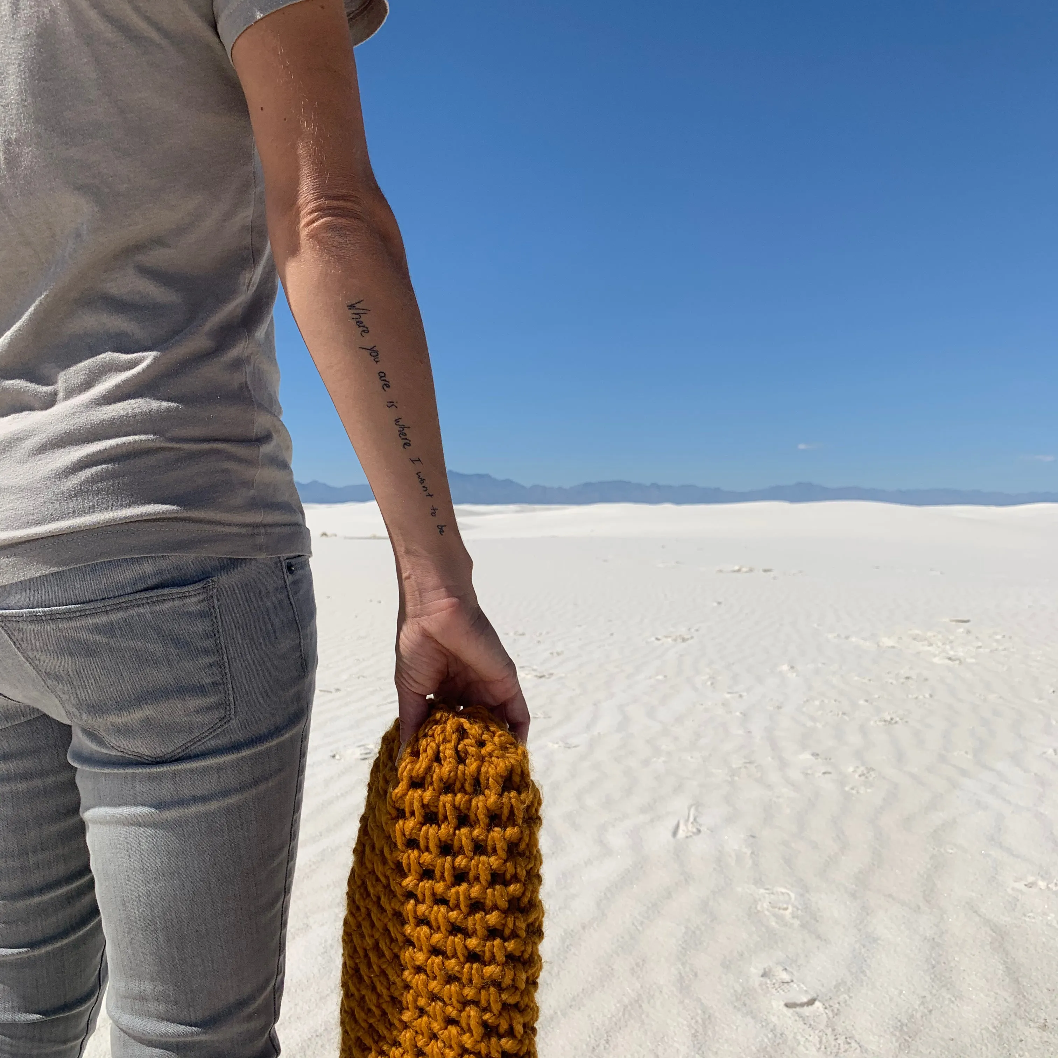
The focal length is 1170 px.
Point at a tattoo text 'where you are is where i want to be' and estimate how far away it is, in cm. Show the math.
Pixel: (393, 404)
Edges: (352, 303), (441, 535)
Size in the image = √((441 - 352)² + (535 - 303)²) = 248 px
Real size ≈ 15.0 cm
Distance = focal length · real size / size in the image = 1170 · 15.0 / 248 = 70.8 cm
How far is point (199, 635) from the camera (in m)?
0.672
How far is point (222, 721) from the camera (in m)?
0.674
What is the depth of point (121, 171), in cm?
68.8
